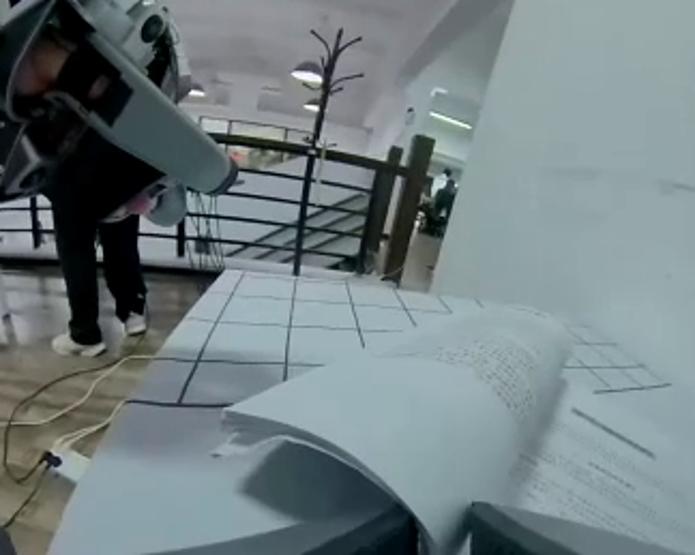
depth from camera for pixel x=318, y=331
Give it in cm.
32.2 centimetres.
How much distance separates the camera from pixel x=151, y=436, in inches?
6.8 inches.
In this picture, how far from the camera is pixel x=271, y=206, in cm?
274.8 centimetres.
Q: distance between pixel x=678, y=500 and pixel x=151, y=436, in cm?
35.3 centimetres.
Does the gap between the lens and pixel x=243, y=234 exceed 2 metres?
Yes.
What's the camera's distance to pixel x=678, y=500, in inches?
4.3 inches.
